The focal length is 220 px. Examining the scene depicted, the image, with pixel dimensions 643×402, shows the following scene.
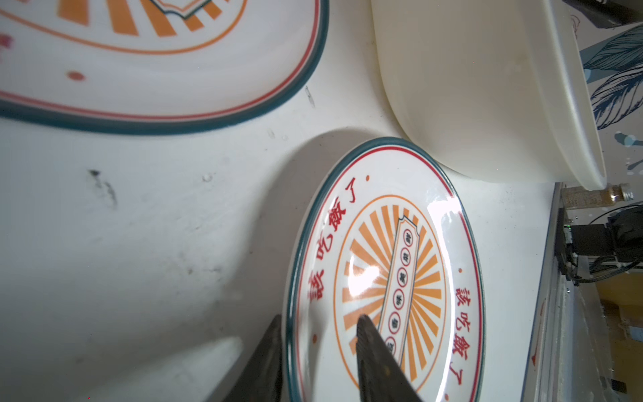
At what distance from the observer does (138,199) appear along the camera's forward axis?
0.238 feet

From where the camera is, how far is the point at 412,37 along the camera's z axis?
136mm

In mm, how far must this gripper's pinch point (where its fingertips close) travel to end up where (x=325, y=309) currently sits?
14

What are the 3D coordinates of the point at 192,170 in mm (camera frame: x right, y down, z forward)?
(-47, -9, 83)

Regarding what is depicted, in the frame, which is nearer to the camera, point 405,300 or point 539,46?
point 539,46

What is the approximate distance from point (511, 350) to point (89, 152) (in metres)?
0.37

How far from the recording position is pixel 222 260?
0.09 metres

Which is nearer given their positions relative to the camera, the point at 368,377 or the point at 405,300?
the point at 368,377

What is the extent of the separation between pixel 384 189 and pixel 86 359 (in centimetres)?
13.9

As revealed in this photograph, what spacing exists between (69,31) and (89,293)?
0.07 metres

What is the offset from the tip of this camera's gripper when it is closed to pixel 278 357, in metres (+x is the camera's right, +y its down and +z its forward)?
(-0.014, 0.002, -0.015)

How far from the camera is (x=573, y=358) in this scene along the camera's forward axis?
0.40 meters

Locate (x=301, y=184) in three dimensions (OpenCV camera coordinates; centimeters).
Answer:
(-0.9, -0.5, 11.1)

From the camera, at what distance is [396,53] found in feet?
0.49

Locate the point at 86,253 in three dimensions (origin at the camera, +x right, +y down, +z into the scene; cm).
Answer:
(-6.6, 1.5, 6.4)

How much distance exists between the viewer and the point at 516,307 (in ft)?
0.89

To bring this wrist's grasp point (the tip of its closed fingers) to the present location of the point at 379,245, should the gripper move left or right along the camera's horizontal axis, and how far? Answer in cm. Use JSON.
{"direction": "right", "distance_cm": 3.7}

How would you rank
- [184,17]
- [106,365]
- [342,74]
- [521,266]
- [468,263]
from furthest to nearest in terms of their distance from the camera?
[521,266]
[468,263]
[342,74]
[184,17]
[106,365]

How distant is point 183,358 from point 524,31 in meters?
0.17

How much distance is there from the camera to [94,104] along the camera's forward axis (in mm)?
60

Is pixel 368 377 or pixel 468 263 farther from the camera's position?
pixel 468 263

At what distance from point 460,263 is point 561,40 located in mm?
147

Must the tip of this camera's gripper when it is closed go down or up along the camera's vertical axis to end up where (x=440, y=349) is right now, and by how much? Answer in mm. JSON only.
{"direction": "down", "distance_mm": 52}

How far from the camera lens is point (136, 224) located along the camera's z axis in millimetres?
71

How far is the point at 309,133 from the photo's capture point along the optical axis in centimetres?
11.9

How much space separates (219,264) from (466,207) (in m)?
0.23

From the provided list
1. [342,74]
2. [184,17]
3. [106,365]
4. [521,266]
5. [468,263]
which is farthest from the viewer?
[521,266]
